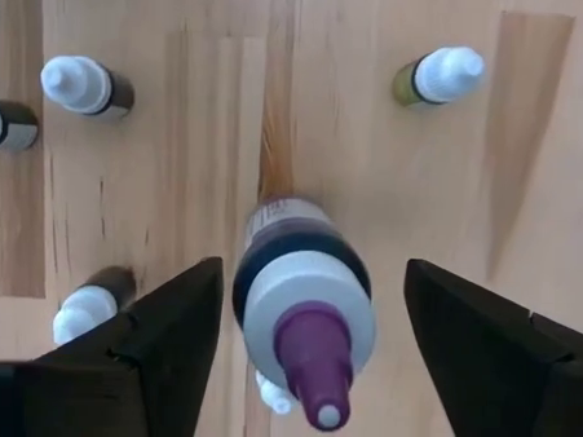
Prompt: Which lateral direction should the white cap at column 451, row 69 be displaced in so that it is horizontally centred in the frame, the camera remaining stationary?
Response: left

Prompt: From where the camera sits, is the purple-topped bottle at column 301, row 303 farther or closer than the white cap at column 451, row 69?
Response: closer

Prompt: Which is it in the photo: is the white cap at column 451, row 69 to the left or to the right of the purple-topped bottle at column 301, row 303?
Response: right

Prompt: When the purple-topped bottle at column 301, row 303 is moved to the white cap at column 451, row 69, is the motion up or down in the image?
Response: up

